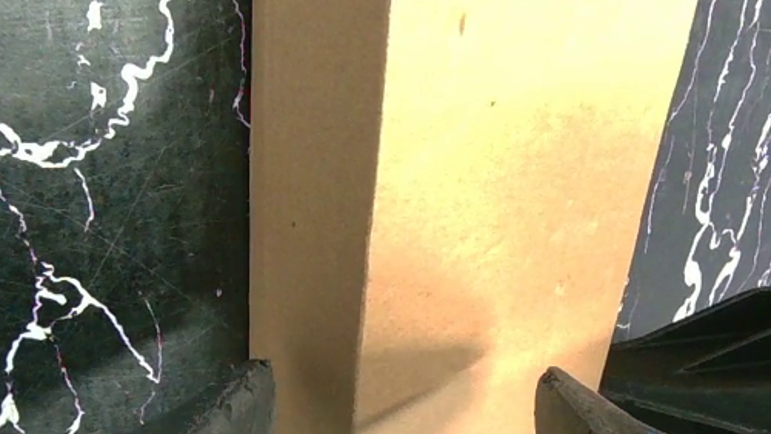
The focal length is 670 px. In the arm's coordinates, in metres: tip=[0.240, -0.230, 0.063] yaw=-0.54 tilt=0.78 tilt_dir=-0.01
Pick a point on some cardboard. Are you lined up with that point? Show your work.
Cardboard: pixel (467, 45)
Going straight down, the gripper lands at: (402, 377)
Gap right in the image: about 0.009 m
Gap up in the image: about 0.071 m
Image right, in the arm's axes = (cos(yaw), sin(yaw)) = (cos(-0.54), sin(-0.54)) = (0.858, -0.514)
Image up, in the arm's axes = (-sin(yaw), cos(yaw)) = (0.514, 0.858)
Move = gap right * image right + gap up * image up = 0.009 * (0.858, -0.514) + 0.071 * (0.514, 0.858) = (0.044, 0.056) m
Target = tip + move = (0.240, -0.230) + (0.044, 0.056) = (0.284, -0.174) m
Length of the move = sqrt(0.044^2 + 0.056^2) = 0.071 m
Lined up (within 0.02 m)? 0.071 >= 0.02, so no
